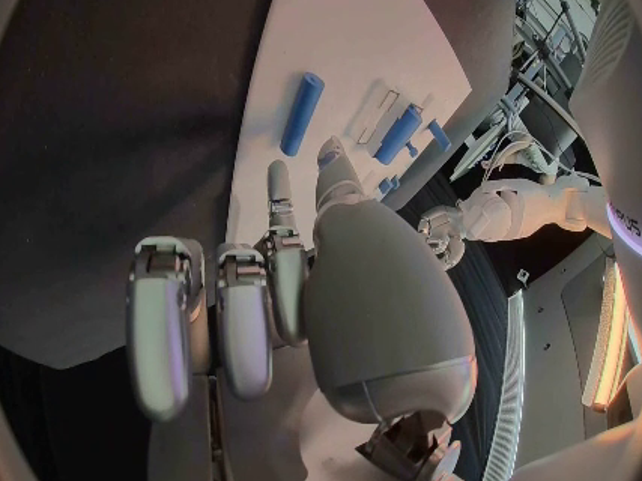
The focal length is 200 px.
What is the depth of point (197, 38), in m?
0.07
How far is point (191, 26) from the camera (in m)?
0.06
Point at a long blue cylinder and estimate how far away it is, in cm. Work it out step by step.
Location: (302, 113)
Endpoints: (285, 152), (315, 76)
Apparent span = √((315 − 285)² + (152 − 76)²) = 82 px
Physical span ≈ 4.8 cm
Distance from the camera = focal length × physical span ÷ apparent span = 200 × 4.8 ÷ 82 = 11.7 cm
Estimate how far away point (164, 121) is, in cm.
8.7
